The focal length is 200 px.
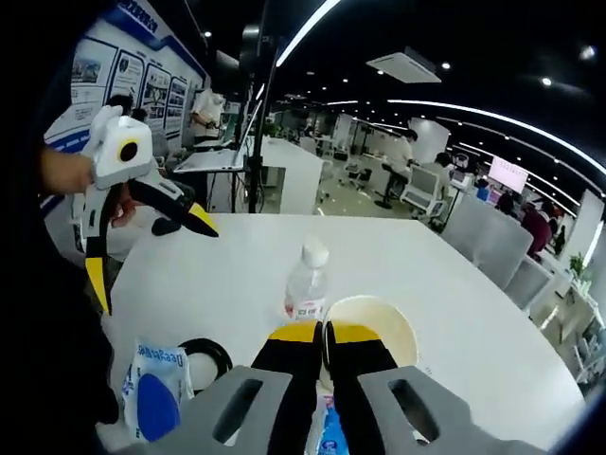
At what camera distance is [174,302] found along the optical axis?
1.061 ft

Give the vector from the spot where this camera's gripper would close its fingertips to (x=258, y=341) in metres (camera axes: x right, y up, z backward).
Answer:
(-0.117, -0.140, -0.180)

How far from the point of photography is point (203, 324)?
305 mm

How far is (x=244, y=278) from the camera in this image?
1.469 ft

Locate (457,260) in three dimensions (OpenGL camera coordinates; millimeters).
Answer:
(611, -124, -721)

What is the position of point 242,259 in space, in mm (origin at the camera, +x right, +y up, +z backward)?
(-203, -74, -512)

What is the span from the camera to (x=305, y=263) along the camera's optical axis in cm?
29.4

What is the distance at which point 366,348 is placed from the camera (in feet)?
0.27

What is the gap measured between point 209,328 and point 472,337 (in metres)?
0.61

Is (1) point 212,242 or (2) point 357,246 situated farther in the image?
(2) point 357,246

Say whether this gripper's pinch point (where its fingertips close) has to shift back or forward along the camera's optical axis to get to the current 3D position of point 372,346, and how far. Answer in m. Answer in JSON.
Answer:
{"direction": "back", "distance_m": 0.046}

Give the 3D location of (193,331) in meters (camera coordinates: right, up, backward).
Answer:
(-0.230, -0.184, -0.285)

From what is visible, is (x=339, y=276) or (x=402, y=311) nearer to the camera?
(x=402, y=311)

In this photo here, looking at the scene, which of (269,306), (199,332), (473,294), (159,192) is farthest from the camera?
(473,294)

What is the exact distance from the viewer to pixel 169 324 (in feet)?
0.90

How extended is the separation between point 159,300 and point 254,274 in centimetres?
24.5

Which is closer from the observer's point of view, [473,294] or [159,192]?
[159,192]

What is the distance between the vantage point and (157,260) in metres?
0.41

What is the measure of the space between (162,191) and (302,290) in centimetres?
24.9

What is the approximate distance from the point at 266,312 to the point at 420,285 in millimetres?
440

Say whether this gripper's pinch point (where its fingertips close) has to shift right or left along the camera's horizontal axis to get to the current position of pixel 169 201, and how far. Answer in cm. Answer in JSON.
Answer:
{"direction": "left", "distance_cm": 21.1}

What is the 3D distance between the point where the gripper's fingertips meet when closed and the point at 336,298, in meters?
0.33

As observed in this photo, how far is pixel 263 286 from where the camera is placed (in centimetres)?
43.8

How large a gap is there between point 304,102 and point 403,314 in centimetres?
608.9

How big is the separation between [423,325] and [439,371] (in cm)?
12.9

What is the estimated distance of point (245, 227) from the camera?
26.24 inches

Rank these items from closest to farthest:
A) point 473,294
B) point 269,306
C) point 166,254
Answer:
1. point 269,306
2. point 166,254
3. point 473,294
